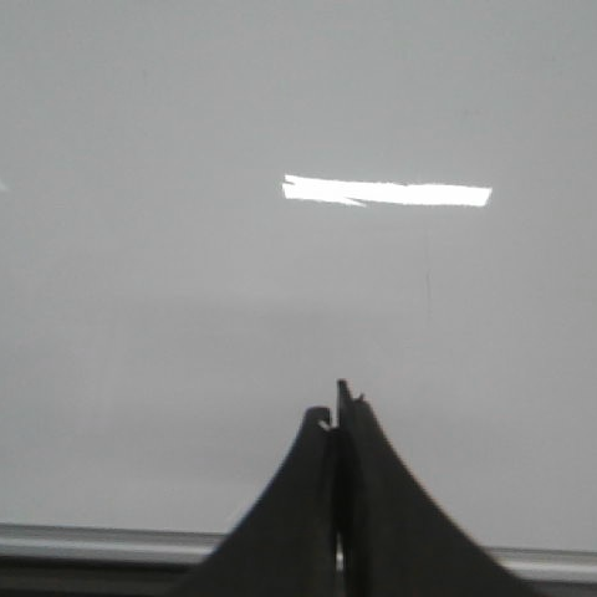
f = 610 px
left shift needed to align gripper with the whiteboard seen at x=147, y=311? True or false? True
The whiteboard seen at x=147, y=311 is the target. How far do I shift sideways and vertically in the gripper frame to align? Left by 0.109 m / down by 0.067 m
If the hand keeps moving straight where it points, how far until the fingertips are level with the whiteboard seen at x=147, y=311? 0.225 m
